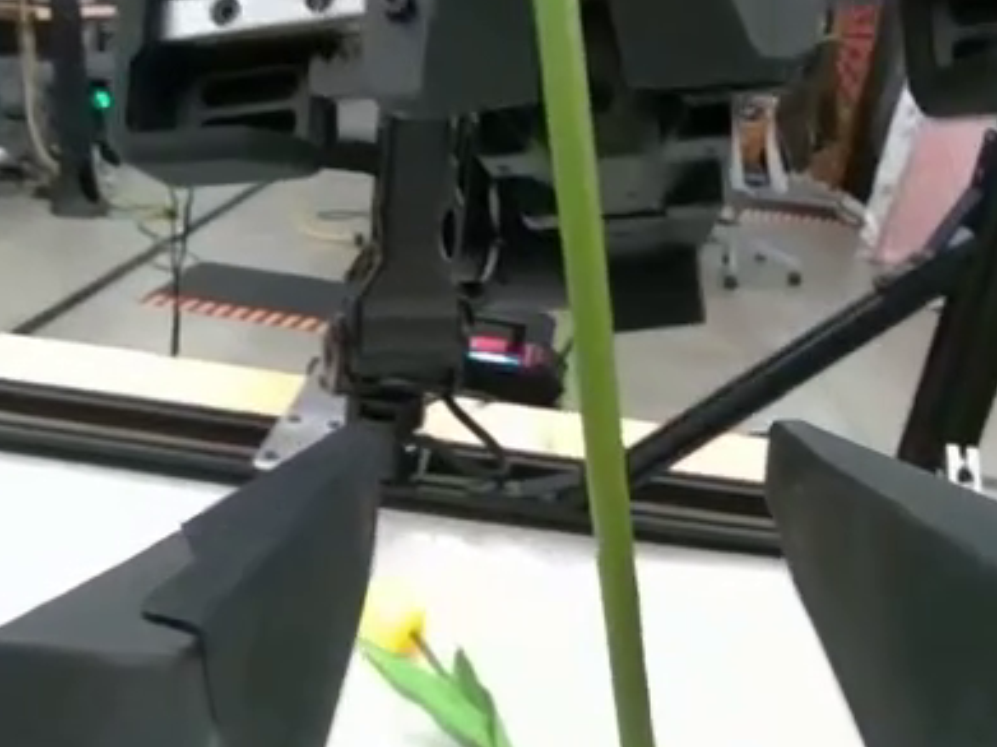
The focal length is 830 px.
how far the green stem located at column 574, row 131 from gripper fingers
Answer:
4.6 cm
